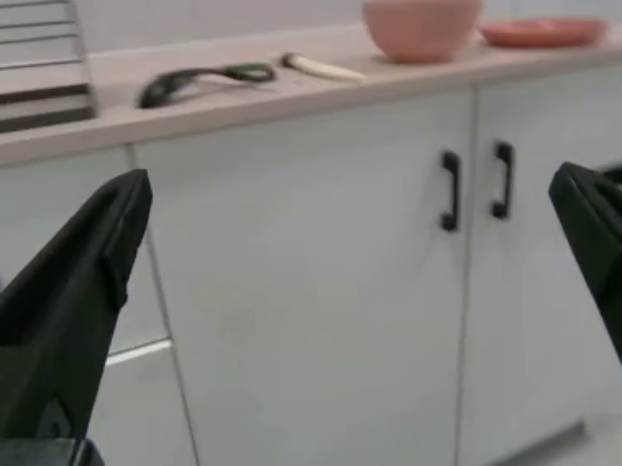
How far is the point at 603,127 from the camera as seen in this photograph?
755mm

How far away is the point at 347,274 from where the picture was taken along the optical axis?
2.166 ft

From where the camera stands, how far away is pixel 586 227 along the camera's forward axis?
11.8 centimetres

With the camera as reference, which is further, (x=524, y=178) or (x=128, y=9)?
(x=128, y=9)

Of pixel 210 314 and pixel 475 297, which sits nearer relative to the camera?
pixel 210 314

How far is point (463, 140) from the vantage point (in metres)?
0.66

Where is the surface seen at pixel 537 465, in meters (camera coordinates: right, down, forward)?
(0.434, 0.445, 1.034)

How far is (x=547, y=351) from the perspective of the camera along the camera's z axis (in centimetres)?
88.7

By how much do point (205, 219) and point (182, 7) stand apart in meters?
0.64

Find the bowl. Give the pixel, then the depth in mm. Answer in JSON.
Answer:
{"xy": [422, 23], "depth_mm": 613}

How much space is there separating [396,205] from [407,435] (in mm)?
378

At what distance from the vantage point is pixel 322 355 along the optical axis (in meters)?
0.69

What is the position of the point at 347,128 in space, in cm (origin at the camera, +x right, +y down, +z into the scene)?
(3.9, -11.5, 58.7)

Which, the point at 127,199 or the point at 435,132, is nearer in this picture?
the point at 127,199

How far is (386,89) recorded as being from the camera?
0.58 metres

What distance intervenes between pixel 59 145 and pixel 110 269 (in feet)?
1.36

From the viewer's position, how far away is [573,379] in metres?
0.95

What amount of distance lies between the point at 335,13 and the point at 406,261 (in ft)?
2.27
